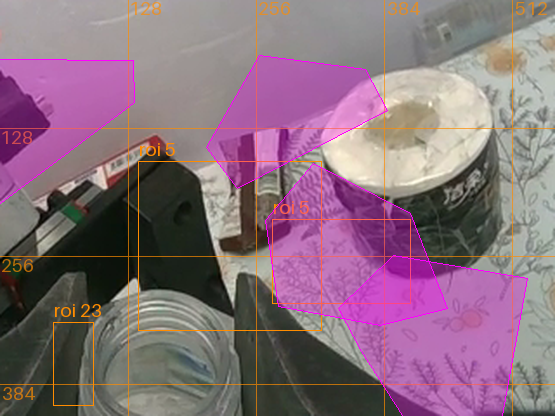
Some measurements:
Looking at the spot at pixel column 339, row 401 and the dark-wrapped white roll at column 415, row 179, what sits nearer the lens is the spot at pixel column 339, row 401.
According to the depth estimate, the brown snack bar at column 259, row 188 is 55.2 centimetres from the camera.
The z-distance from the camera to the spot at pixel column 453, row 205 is 42.2 centimetres.
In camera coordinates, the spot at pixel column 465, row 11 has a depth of 61.6 centimetres.
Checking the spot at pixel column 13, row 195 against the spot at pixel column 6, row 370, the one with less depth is the spot at pixel column 6, row 370.
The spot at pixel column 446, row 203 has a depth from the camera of 42.0 centimetres.
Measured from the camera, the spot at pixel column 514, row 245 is 47.8 centimetres away.
